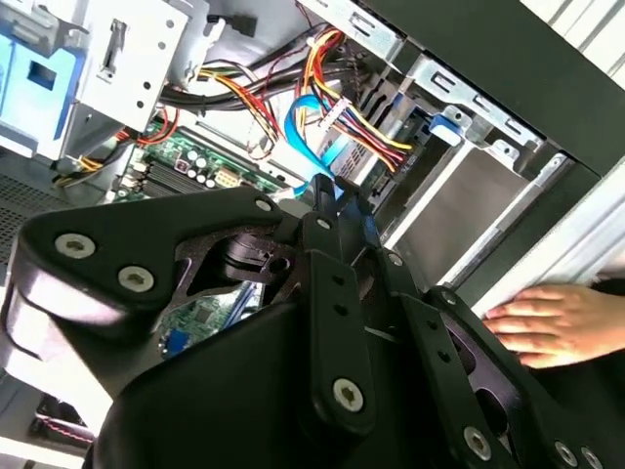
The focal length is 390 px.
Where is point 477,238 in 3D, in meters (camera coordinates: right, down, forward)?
(0.099, 0.004, 0.230)

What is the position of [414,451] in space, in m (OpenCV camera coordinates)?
(0.019, 0.040, 0.070)

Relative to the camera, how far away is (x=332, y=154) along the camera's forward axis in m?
0.294

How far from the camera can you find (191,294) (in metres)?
0.100

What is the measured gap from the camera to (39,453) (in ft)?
1.023

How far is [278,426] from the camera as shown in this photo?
0.062m

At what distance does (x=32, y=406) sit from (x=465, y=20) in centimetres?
42.2

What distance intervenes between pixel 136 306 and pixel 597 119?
22.1 centimetres

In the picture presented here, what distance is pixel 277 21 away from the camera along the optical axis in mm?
313

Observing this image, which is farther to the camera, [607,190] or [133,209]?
[607,190]

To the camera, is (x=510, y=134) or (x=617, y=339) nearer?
(x=510, y=134)

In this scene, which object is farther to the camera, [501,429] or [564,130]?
[564,130]

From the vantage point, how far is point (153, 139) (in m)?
0.322

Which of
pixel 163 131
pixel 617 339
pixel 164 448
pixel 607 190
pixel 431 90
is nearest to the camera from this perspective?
pixel 164 448

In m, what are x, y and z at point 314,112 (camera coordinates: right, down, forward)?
(0.003, -0.106, 0.342)

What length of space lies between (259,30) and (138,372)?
31.3cm

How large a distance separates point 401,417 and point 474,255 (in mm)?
179

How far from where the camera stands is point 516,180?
0.230 metres

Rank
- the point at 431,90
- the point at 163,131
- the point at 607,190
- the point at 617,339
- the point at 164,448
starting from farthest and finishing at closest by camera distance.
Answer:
the point at 617,339 > the point at 607,190 > the point at 163,131 > the point at 431,90 > the point at 164,448

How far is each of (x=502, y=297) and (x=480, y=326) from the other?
40.6 cm

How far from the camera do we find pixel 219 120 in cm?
34.6

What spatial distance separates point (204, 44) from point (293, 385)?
0.262m

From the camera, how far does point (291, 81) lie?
272mm
